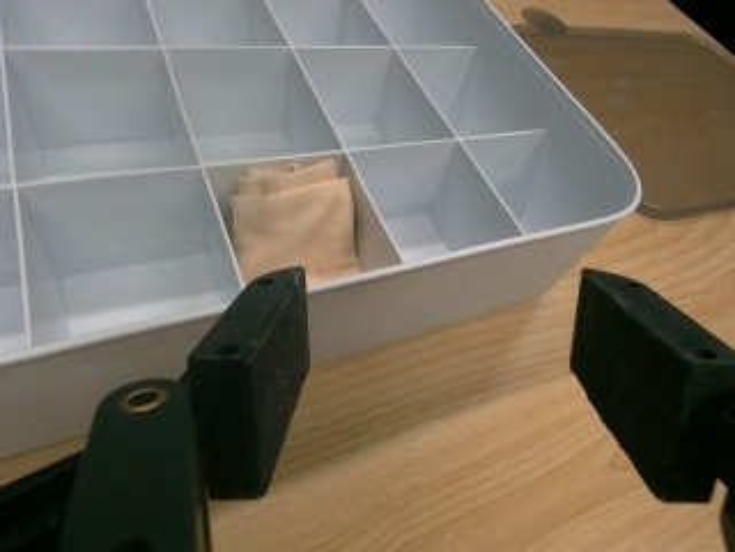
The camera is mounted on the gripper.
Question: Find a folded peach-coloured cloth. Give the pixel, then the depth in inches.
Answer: (290, 219), 7.9 inches

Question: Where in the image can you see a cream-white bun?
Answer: I'd need a view that shows the cream-white bun, and this one doesn't.

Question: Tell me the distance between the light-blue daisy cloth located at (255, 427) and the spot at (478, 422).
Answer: I don't see the light-blue daisy cloth anywhere in the frame.

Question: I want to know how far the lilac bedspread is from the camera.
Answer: I can't spot any lilac bedspread.

